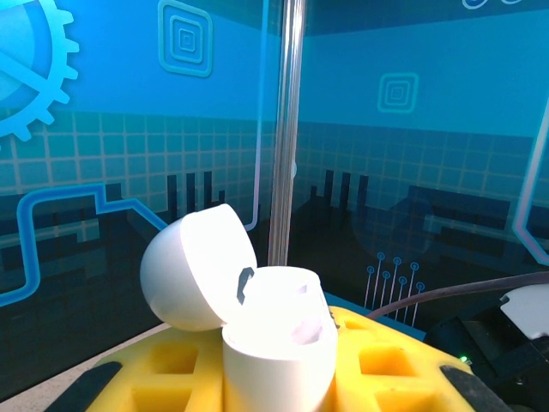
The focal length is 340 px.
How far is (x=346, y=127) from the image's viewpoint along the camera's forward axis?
2.426 ft

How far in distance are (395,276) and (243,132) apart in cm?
45.8

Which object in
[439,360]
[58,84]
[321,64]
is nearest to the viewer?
[439,360]

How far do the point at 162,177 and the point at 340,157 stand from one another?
1.278ft

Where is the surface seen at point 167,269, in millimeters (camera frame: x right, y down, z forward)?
(-20, 12, 63)

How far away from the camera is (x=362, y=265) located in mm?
769

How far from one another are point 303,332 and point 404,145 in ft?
2.201

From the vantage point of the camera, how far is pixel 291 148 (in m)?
0.823

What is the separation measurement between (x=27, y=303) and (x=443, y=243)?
710 millimetres

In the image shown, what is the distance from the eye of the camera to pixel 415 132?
2.133 feet

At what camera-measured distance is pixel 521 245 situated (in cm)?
57.0

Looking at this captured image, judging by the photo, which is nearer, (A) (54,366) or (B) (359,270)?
(A) (54,366)

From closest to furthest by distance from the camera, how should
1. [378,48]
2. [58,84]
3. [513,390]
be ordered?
[513,390]
[58,84]
[378,48]

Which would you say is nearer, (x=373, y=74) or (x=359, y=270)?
(x=373, y=74)

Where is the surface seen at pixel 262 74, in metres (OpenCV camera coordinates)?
(-0.026, -0.296, 0.752)

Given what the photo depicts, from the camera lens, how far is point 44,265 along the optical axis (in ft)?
1.578

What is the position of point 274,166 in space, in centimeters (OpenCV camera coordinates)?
(-0.1, -9.7, 84.4)

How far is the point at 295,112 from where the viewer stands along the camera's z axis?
80.5 cm

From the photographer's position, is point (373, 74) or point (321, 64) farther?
point (321, 64)

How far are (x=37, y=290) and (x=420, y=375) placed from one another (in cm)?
56.7

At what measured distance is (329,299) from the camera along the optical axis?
81.7 cm

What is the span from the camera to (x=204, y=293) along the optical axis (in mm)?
61

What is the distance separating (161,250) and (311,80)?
2.559 feet
